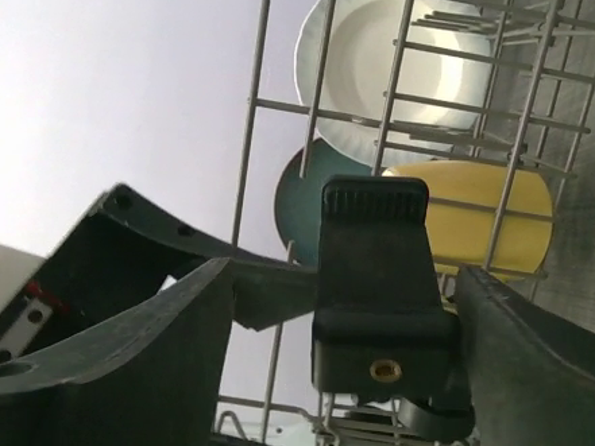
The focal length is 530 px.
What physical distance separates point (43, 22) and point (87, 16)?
2.67 inches

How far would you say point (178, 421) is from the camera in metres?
0.108

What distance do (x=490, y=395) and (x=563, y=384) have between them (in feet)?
0.133

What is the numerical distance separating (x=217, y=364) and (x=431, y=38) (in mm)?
503

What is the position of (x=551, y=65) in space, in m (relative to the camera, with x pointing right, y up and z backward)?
(0.232, 0.145, -0.458)

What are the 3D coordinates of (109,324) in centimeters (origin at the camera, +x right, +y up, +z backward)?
(-3.4, -1.9, -10.2)

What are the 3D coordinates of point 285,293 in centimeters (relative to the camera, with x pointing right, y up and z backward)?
(-0.5, -3.2, -24.7)

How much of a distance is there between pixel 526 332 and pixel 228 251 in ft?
0.590

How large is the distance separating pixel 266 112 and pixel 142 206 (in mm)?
630

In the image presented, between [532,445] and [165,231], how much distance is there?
0.665 ft

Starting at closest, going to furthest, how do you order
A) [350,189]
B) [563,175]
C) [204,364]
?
[204,364]
[350,189]
[563,175]

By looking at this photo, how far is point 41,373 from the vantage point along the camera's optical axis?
7.6 centimetres

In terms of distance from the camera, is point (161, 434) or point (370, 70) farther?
point (370, 70)

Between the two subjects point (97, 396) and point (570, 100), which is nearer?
point (97, 396)

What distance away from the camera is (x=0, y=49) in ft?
2.887

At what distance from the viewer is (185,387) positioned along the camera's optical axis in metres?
0.111

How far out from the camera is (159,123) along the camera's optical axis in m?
0.873

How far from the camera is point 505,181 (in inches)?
12.06

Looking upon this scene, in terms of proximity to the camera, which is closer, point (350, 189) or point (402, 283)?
point (402, 283)

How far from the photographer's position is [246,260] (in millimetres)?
246

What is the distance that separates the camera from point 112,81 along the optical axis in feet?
2.871

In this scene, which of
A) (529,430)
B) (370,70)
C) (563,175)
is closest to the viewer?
(529,430)

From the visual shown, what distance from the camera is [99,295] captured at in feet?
0.808
